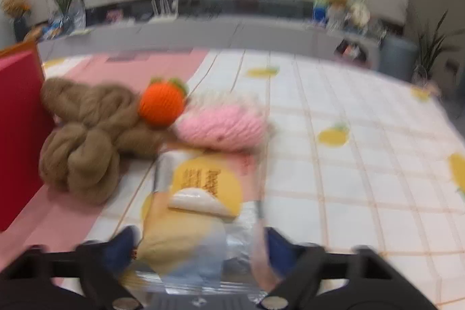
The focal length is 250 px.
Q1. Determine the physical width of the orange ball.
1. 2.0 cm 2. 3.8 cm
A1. 2

